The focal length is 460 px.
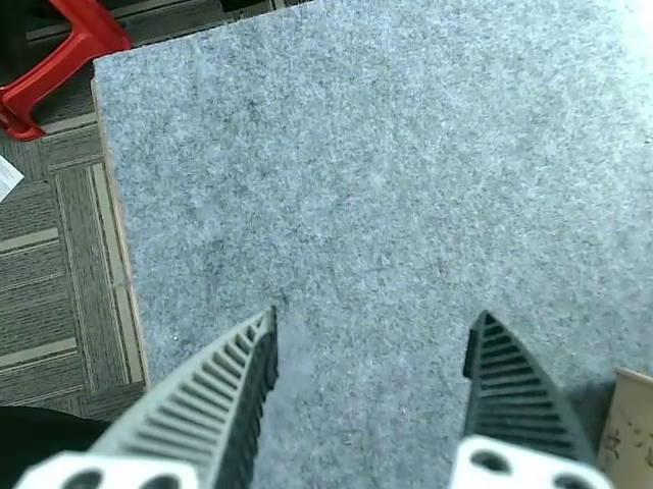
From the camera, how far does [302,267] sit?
21.7 cm

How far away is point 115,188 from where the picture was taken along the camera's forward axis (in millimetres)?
220

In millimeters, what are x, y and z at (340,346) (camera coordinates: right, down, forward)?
(11, 49, 214)

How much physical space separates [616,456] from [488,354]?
119 millimetres

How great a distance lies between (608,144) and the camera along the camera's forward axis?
0.723 ft

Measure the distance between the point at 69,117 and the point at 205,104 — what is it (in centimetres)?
92.1

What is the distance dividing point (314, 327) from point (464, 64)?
14.5 cm

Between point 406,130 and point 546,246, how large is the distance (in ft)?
0.277

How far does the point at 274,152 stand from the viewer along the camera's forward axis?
0.728 feet

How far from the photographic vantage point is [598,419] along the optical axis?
0.209 metres

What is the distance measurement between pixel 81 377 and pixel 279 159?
95.1 cm

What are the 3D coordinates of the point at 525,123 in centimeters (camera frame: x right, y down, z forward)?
(10.0, -5.6, 22.2)

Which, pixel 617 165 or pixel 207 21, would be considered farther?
pixel 207 21

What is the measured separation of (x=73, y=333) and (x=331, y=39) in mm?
956

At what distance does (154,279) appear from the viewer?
8.55 inches

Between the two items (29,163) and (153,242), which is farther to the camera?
(29,163)

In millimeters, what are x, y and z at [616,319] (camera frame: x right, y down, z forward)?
(137, 36, 212)

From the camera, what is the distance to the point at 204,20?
3.630 ft

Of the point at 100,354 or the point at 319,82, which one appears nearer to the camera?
the point at 319,82

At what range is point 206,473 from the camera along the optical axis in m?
0.076

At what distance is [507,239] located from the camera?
0.217m
